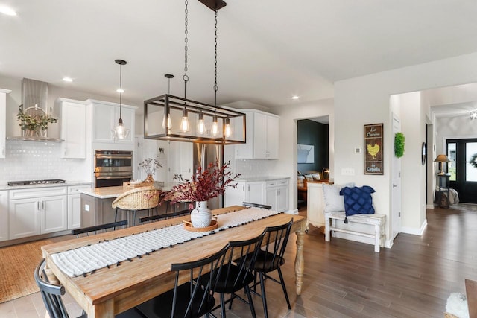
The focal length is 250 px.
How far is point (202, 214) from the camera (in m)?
2.068
